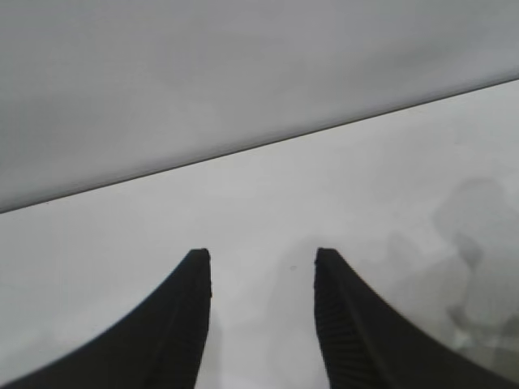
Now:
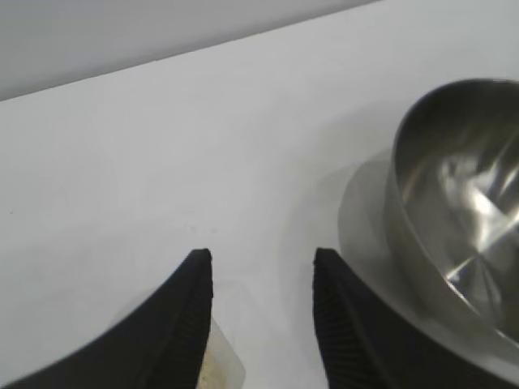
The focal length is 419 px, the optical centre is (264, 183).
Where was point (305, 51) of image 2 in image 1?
[382, 147]
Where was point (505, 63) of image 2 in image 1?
out of view
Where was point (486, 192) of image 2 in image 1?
out of view
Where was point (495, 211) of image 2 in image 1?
out of view
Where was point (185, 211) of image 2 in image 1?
out of view
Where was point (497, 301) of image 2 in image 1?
out of view
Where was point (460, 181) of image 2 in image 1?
out of view
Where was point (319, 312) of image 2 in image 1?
on the gripper
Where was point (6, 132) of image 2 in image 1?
out of view
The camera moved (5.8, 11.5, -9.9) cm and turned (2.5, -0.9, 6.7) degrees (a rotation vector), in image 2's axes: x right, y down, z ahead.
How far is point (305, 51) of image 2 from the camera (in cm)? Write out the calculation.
In image 1: (382, 147)
Lens distortion: small
Corrected for the turn = (382, 147) rotated by (-2.5, 0.9, -6.7) degrees = (385, 151)
Parallax in y = 151 - 51 = 100 px
Pixels from centre = 151 - 183 = -32 px
Depth = (focal length × move down - pixels from centre × move ahead) / parallax = (419 × 11.5 - (-32) × (-9.9)) / 100 = (4818.5 - 316.8) / 100 = 4501.7 / 100 = 45.0 cm
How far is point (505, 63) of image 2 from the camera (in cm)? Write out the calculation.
In image 1: out of view, so can't triangulate
Depth by eye ≈ 48.3 cm
